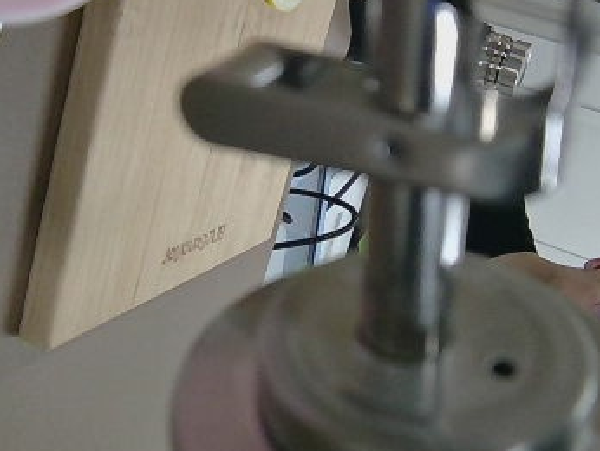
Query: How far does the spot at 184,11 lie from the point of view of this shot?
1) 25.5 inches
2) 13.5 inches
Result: 2
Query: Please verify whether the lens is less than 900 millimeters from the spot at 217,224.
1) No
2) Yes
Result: 2
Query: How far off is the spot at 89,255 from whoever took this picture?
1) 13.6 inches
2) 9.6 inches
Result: 1
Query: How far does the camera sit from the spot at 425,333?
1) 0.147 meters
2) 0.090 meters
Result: 1
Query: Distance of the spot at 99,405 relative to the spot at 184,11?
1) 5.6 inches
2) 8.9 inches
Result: 2
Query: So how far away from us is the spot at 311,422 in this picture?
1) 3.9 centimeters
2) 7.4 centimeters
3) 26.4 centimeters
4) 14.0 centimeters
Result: 4
